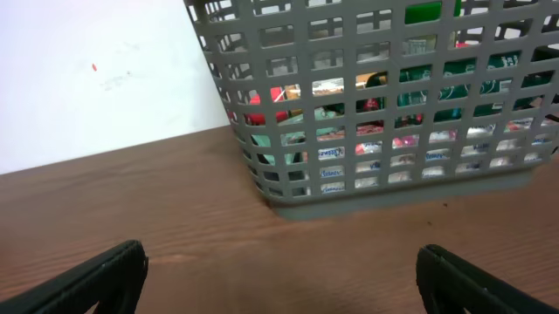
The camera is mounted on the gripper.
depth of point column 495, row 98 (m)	0.25
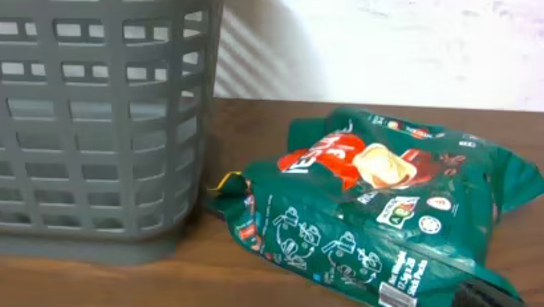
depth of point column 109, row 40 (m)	0.22
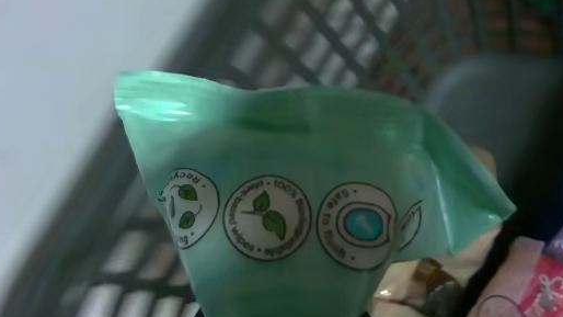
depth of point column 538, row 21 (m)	0.28
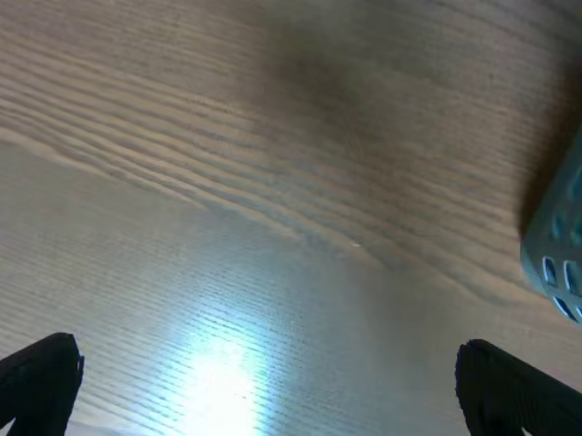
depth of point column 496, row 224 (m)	0.30
